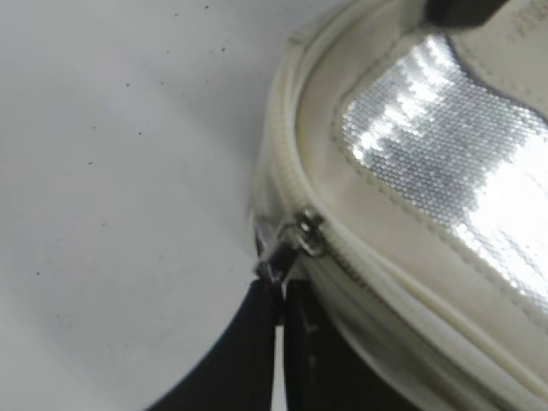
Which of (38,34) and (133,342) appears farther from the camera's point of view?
(38,34)

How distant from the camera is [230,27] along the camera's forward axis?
0.873 feet

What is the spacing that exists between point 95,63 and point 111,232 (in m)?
0.101

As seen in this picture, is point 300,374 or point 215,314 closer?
point 300,374

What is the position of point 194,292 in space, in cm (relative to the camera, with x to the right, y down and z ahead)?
(-4.1, 4.5, 22.6)

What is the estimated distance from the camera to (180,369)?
217 millimetres

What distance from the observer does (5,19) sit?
0.255m

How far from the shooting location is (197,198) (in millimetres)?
238

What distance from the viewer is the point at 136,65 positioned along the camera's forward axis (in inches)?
10.03

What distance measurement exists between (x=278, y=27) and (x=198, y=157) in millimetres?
98

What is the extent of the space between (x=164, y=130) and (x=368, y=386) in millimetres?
204

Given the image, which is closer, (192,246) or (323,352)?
(323,352)

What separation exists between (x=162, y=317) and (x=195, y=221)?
0.168ft

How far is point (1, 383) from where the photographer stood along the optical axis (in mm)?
209

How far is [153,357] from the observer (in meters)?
0.217

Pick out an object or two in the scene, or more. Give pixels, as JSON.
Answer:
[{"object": "zipper", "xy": [369, 276]}]

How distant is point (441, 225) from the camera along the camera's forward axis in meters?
0.095

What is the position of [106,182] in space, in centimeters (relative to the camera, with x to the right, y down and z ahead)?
(-9.1, -1.2, 23.6)
